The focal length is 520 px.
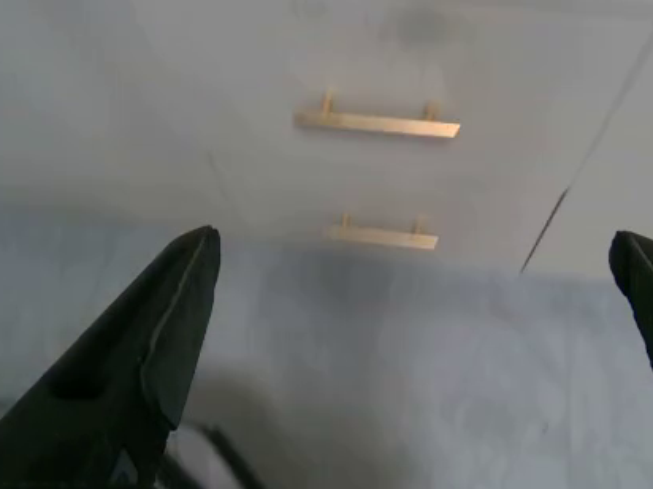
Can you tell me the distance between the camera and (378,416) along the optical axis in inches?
28.72

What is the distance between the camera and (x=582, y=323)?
29.18 inches

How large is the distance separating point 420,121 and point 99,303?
632 millimetres

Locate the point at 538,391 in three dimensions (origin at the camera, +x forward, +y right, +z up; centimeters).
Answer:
(71.5, 30.7, -21.4)

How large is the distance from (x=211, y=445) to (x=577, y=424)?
0.522 metres

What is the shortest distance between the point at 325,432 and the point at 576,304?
423 mm

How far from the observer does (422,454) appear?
0.701 metres

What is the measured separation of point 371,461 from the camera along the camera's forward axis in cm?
71.5

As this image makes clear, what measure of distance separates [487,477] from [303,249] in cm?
43.6

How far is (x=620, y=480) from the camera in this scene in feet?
2.150

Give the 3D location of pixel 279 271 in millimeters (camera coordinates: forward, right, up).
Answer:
(836, -72, -44)

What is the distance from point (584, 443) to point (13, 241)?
38.23 inches

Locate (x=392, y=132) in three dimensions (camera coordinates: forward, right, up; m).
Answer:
(0.481, 0.062, 0.105)

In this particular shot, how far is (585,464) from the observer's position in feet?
2.194

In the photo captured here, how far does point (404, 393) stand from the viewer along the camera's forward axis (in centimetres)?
73.9

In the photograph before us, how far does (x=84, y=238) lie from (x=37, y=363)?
0.699 ft

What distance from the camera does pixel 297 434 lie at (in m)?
0.747

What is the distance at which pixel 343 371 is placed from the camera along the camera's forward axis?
2.498 ft
